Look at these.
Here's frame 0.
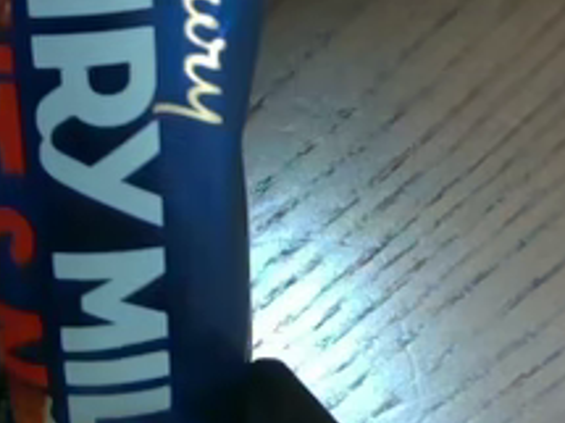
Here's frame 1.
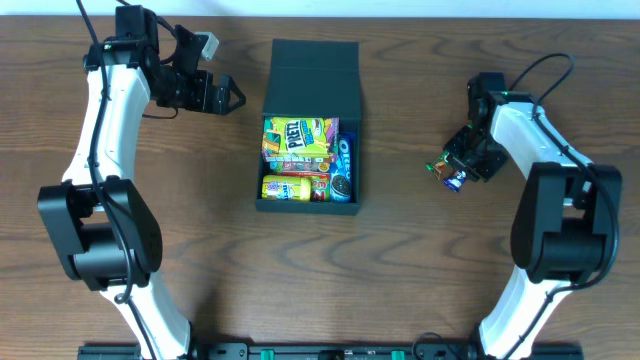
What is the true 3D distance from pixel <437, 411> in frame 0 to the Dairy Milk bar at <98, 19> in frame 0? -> Approximately 7.7 cm
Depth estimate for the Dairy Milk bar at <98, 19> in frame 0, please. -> Approximately 6.3 cm
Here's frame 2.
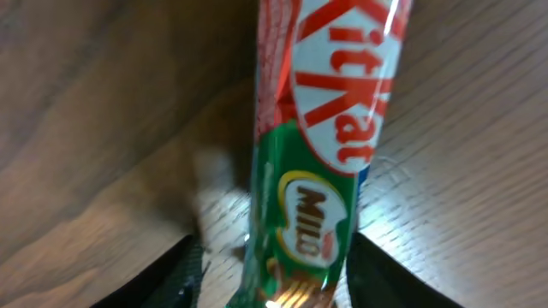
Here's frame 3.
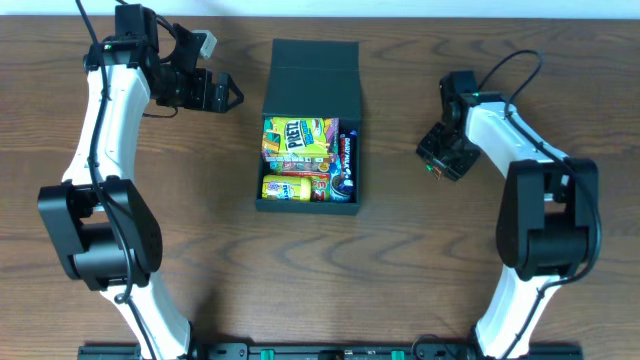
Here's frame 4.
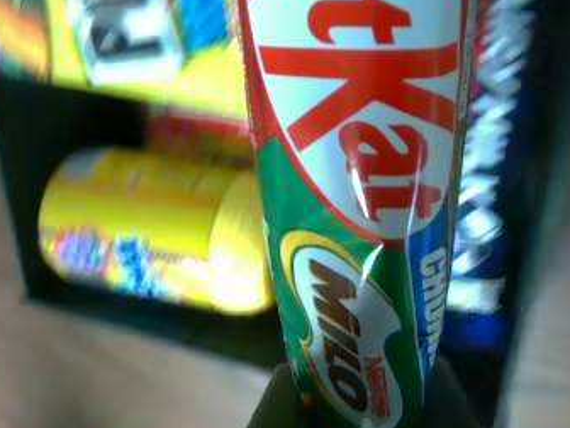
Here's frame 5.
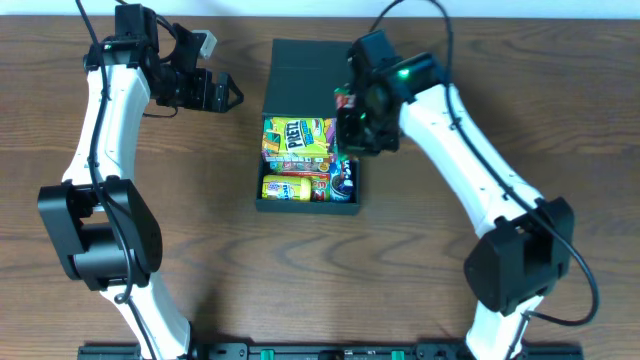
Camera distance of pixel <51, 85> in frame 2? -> Approximately 7.5 cm
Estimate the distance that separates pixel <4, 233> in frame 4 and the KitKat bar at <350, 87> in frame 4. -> Approximately 35.5 cm
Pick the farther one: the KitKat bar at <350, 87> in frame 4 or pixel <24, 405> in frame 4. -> Pixel <24, 405> in frame 4
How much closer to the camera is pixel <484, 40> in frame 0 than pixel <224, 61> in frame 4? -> 5.5 cm
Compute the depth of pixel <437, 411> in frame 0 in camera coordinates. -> Approximately 11.9 cm
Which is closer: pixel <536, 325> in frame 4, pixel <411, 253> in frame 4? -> Pixel <411, 253> in frame 4
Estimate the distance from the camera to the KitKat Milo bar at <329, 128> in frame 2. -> Approximately 5.4 cm
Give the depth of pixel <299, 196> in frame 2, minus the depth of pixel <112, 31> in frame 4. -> -10.1 cm
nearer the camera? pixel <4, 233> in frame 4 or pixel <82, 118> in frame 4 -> Pixel <82, 118> in frame 4
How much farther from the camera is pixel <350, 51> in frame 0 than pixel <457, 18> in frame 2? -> 2.7 cm
